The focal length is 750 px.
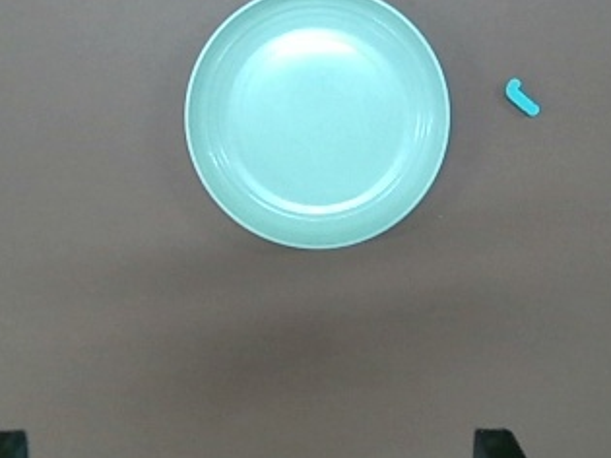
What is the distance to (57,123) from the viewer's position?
1.905ft

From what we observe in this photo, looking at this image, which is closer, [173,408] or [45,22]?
[45,22]

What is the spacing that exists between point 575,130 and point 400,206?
0.496 feet

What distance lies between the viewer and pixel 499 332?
0.617 metres

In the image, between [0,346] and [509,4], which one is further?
[0,346]

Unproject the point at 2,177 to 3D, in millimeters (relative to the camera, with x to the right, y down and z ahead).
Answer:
(-239, -41, 590)

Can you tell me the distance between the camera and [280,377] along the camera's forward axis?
2.049 feet

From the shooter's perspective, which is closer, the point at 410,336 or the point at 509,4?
the point at 509,4

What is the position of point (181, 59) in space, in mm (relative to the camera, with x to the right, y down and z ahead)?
(-96, -131, 571)

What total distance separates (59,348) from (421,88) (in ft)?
1.171

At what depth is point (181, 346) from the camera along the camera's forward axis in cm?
61.9

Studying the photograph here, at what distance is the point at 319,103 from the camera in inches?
22.58

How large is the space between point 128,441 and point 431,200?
0.317 m

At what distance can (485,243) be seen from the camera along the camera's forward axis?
0.602 meters

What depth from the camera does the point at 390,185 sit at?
579 millimetres

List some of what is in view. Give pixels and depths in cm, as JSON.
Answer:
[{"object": "green plate", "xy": [315, 113], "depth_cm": 57.5}]

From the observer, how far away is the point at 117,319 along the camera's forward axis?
24.17 inches

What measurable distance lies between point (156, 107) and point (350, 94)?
151 millimetres
